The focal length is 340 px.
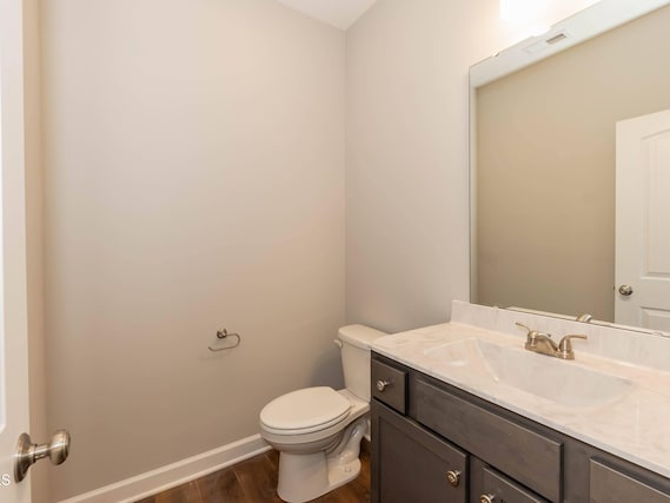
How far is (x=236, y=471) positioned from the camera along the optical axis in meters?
1.86

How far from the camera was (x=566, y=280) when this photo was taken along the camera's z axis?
1.19 metres

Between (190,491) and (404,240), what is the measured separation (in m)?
1.69

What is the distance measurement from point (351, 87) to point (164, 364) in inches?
78.6

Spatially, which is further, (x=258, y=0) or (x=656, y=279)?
(x=258, y=0)

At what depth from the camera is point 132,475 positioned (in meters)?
1.69

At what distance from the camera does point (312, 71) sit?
7.14 feet

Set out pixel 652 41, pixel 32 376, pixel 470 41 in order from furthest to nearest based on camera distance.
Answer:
pixel 470 41, pixel 32 376, pixel 652 41

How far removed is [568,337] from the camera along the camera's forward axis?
1.06 metres

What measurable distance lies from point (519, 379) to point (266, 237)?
57.9 inches

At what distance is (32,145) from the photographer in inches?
51.0

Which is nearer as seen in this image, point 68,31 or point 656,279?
point 656,279

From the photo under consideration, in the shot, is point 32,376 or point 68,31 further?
point 68,31

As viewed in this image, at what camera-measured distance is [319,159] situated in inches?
87.6

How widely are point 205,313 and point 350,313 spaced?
36.5 inches

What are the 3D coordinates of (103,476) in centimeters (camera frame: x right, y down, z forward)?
(-108, 106, 163)

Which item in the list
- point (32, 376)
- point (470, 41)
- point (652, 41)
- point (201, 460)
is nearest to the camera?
point (652, 41)

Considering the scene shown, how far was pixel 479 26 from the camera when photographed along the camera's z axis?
55.7 inches

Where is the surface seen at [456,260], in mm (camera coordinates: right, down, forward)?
(574, 45, 1563)

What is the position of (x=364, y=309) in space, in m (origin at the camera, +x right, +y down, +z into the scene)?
(0.19, 0.37, 2.16)

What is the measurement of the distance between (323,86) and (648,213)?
1.88m

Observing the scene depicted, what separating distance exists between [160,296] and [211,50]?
1322 millimetres

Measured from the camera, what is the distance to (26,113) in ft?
3.95
